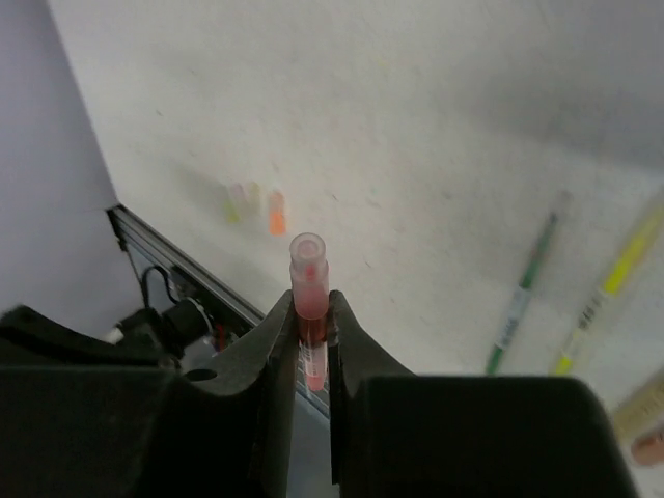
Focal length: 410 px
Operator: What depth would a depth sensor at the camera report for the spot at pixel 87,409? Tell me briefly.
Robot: About 3.2 cm.
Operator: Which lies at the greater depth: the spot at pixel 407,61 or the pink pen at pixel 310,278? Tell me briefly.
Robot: Looks like the spot at pixel 407,61.
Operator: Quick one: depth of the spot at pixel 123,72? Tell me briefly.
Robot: It's about 46.7 cm away.
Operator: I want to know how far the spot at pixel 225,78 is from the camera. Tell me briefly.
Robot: Estimated at 33.6 cm.
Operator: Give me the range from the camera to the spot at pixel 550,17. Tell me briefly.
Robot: Roughly 16.4 cm from the viewpoint.
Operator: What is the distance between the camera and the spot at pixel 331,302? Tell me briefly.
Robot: Approximately 13.0 cm.
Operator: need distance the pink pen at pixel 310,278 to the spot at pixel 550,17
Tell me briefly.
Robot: 14.8 cm
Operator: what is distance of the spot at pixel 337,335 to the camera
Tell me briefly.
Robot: 10.1 cm or so.
